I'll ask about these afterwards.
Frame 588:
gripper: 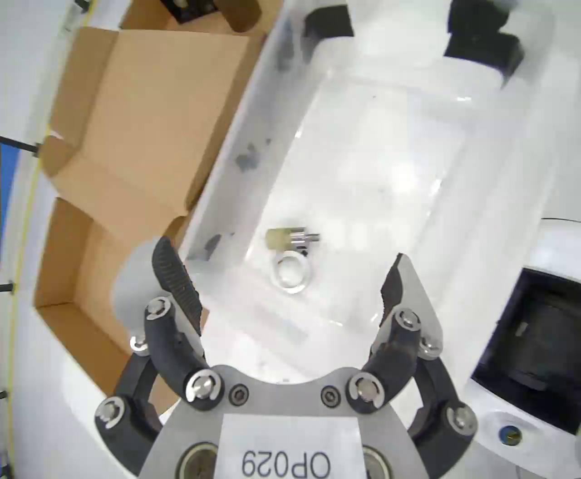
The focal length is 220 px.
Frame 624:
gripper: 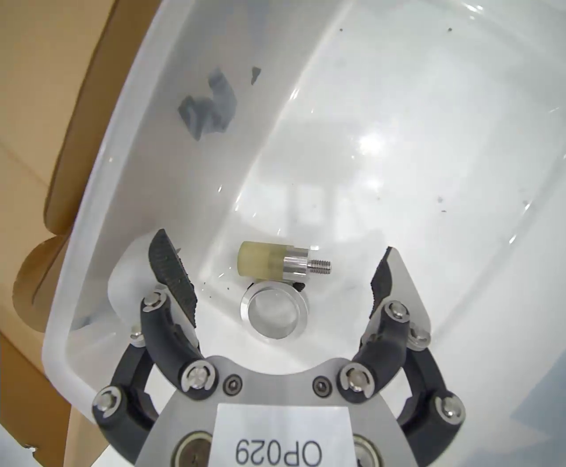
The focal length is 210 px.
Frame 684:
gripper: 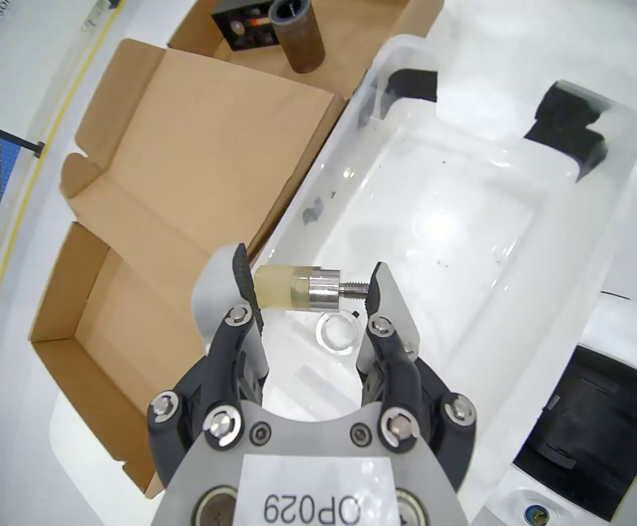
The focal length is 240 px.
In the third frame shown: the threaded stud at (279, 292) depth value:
0.122 metres
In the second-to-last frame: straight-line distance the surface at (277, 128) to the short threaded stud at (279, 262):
0.095 metres
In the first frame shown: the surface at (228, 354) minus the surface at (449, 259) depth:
0.073 metres
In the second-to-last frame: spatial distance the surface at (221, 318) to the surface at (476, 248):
0.196 metres
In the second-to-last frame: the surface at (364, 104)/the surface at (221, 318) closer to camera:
the surface at (364, 104)
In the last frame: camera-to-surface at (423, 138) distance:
0.263 metres
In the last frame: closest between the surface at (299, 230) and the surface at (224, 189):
the surface at (299, 230)
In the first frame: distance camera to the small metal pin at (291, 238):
0.253 metres
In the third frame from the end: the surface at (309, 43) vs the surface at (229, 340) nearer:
the surface at (309, 43)
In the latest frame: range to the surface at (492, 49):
0.249 metres
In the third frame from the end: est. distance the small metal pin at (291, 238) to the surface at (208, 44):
0.250 metres
